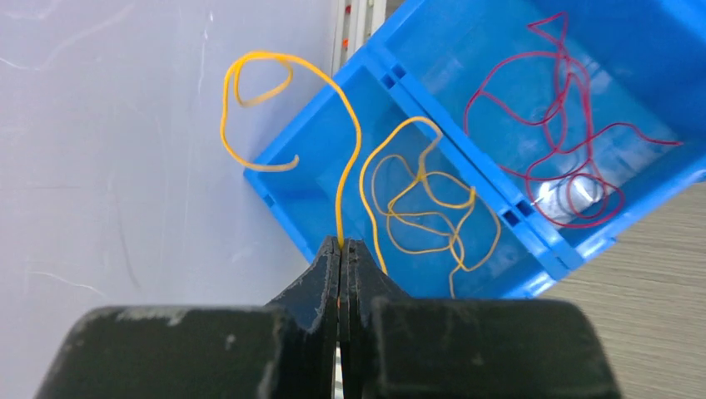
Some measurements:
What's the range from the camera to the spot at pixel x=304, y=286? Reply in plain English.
The camera is 9.1 cm from the spot at pixel x=304, y=286.
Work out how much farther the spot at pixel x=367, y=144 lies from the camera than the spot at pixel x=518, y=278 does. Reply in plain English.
By about 8.2 cm.
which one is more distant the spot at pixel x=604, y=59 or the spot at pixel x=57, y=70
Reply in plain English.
I think the spot at pixel x=604, y=59.
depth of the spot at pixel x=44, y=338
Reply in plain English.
Approximately 18.5 cm.
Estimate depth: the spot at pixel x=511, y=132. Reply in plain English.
About 34.2 cm from the camera.
